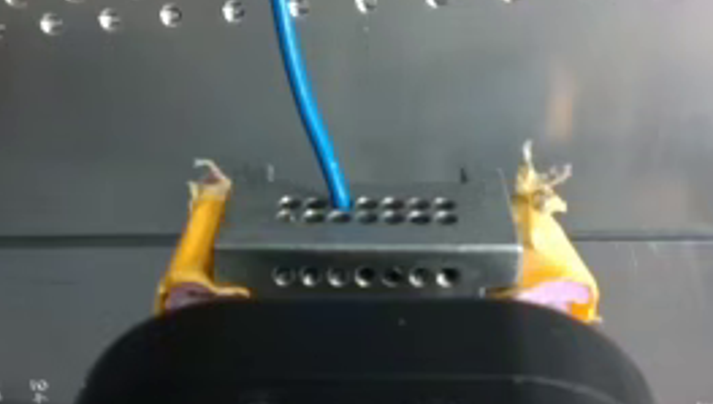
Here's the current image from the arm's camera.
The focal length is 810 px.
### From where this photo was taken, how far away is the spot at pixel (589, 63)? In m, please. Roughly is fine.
0.22

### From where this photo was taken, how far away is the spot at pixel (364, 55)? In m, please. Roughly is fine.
0.23

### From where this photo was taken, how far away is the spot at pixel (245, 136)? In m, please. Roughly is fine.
0.25

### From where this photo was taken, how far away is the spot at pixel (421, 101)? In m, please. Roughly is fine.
0.23

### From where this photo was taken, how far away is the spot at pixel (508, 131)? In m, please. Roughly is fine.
0.23

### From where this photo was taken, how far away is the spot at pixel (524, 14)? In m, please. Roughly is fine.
0.22

